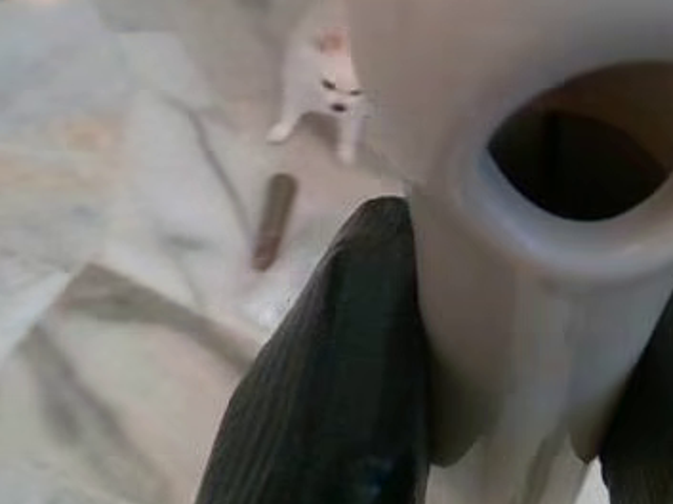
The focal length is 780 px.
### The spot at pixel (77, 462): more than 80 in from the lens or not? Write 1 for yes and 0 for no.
0

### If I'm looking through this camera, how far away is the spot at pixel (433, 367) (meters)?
0.071 m

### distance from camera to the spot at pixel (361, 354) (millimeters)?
65 mm

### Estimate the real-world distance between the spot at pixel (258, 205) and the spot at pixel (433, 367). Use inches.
41.5 in

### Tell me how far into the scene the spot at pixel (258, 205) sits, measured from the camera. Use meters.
1.116 m

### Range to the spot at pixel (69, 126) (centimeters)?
109.2 cm

